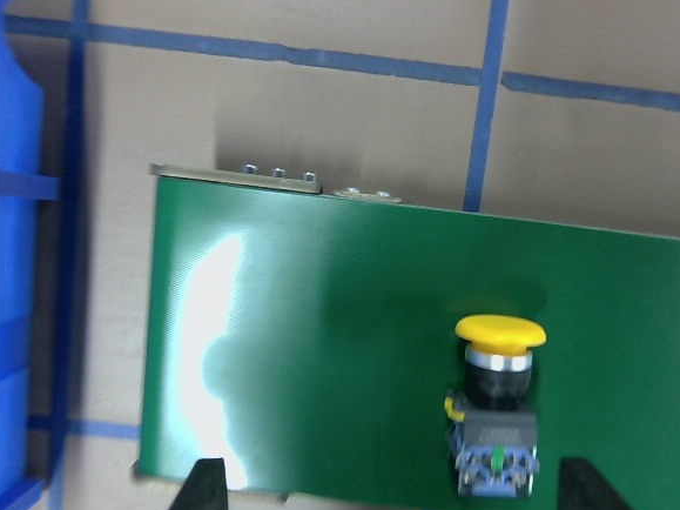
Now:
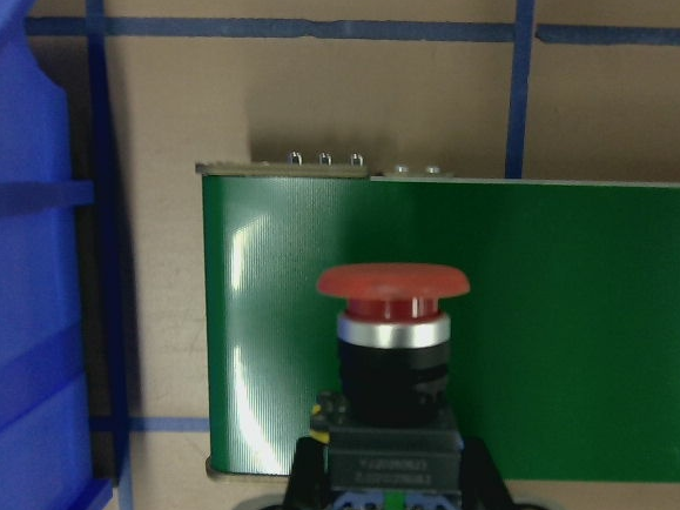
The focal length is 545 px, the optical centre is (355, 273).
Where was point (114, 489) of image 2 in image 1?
[44, 491]
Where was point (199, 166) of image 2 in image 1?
[153, 166]
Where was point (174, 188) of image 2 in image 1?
[138, 193]
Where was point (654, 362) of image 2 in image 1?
[589, 406]
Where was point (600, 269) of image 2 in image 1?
[540, 308]
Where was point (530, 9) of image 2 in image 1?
[497, 57]
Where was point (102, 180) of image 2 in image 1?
[68, 178]
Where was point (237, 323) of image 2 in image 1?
[177, 328]
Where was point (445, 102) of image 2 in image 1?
[410, 136]
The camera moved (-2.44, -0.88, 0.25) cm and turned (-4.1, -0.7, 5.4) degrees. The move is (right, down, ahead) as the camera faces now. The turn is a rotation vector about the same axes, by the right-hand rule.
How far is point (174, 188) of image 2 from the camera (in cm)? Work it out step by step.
Match in image 1: (138, 193)
Lens distortion: small
With the camera's turn undone = (138, 193) rotated by (4.1, 0.7, -5.4) degrees = (135, 174)
Shift in x = 135 - 174 = -39 px
Pixels from centre = 135 - 355 = -220 px
Depth = (focal length × move right - pixels from centre × move ahead) / shift = (545 × (-2.44) - (-220) × 0.25) / (-39) = (-1329.8 - (-55)) / (-39) = -1274.8 / (-39) = 32.7 cm
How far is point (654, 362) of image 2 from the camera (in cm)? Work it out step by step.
Match in image 1: (589, 406)
Lens distortion: small
With the camera's turn undone = (589, 406) rotated by (4.1, 0.7, -5.4) degrees = (603, 343)
Shift in x = 603 - 654 = -51 px
Pixels from centre = 603 - 355 = 248 px
Depth = (focal length × move right - pixels from centre × move ahead) / shift = (545 × (-2.44) - 248 × 0.25) / (-51) = (-1329.8 - 62) / (-51) = -1391.8 / (-51) = 27.3 cm
